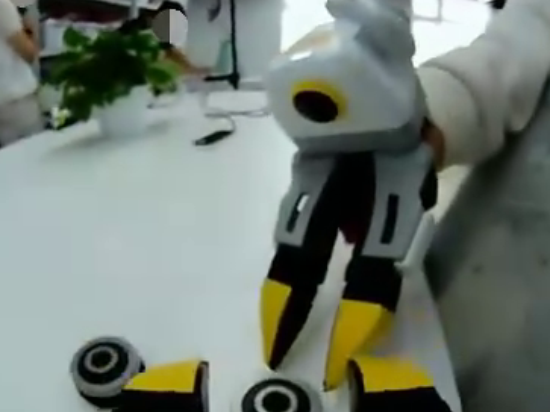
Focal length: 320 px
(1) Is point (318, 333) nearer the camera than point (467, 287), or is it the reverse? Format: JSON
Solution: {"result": "point (318, 333)"}
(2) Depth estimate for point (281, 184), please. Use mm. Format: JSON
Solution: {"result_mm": 426}
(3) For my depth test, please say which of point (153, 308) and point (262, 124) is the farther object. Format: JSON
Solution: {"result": "point (262, 124)"}
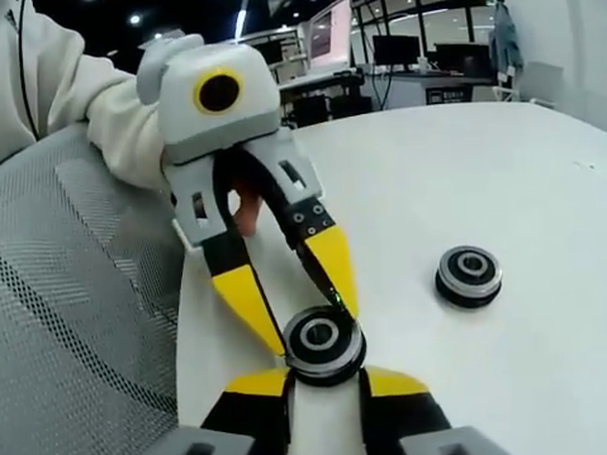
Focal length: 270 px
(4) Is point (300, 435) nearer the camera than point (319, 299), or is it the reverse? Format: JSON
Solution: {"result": "point (300, 435)"}
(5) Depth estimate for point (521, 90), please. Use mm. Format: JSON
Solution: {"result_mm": 1505}
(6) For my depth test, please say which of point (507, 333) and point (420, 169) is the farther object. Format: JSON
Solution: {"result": "point (420, 169)"}
